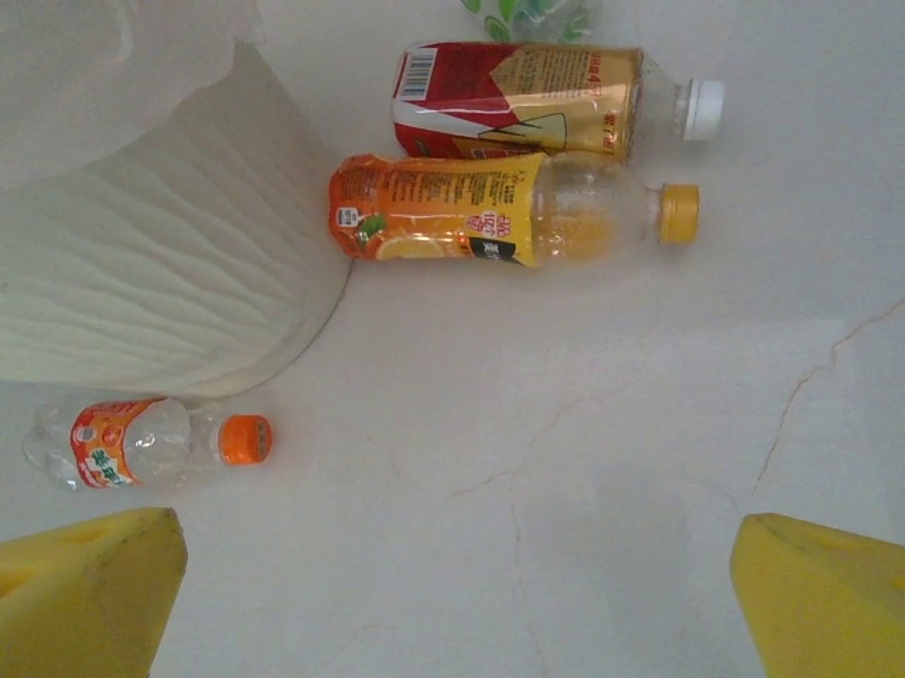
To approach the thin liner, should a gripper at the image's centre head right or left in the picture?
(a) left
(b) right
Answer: a
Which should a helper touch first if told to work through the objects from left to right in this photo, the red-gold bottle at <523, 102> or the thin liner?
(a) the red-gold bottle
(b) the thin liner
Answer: b
